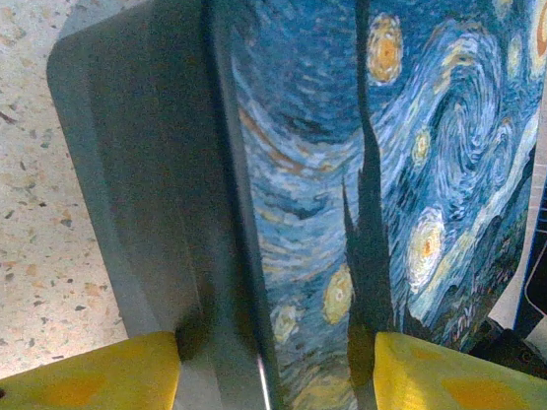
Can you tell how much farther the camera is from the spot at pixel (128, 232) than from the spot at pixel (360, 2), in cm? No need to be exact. Looks like 2 cm.
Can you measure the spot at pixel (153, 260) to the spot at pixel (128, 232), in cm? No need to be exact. Roughly 1 cm.
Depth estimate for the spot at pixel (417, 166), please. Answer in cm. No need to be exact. It's roughly 9 cm from the lens.
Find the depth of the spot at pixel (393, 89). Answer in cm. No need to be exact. It's about 8 cm away.
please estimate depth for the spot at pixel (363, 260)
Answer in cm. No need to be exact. About 8 cm from the camera.
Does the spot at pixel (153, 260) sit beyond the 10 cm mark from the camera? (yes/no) no
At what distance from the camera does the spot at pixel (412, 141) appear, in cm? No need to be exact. Approximately 9 cm.
